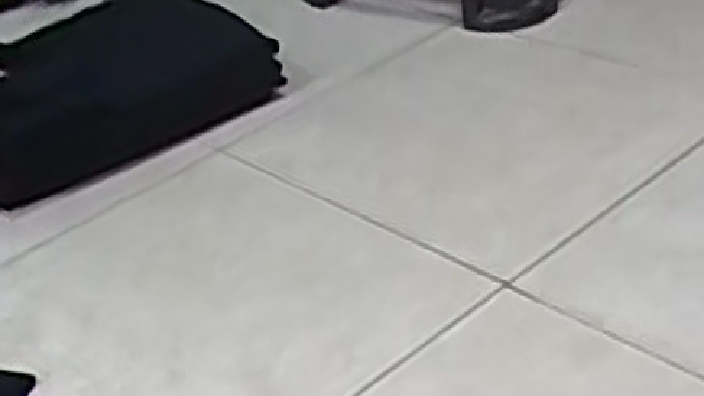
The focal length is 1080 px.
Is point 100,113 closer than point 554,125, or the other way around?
point 554,125

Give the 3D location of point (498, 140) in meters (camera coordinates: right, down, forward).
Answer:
(0.143, -0.056, 1.073)

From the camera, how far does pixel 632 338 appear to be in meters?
0.837

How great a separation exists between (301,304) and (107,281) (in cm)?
18.6

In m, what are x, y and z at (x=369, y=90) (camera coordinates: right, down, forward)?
(0.018, -0.112, 1.133)

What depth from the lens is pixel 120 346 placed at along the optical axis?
2.950ft

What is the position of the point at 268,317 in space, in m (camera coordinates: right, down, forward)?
(-0.071, 0.101, 0.911)

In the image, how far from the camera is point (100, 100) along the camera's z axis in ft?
3.933

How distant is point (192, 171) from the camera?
3.732ft

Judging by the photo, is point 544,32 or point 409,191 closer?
point 409,191

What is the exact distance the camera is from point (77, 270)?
98.5cm

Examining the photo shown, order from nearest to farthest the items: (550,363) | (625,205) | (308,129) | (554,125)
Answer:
(550,363) → (625,205) → (554,125) → (308,129)

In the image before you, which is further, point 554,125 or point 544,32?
point 544,32

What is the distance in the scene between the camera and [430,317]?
35.22 inches

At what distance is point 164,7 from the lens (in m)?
1.206

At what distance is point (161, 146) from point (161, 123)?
27mm

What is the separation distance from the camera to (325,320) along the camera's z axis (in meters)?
0.907

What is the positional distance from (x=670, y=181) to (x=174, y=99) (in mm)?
554

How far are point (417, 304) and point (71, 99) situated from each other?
19.97 inches

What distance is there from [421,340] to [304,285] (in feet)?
0.414

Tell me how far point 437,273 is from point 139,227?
0.305m

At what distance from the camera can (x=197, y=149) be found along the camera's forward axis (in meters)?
1.189

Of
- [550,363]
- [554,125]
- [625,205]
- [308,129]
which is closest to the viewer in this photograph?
[550,363]
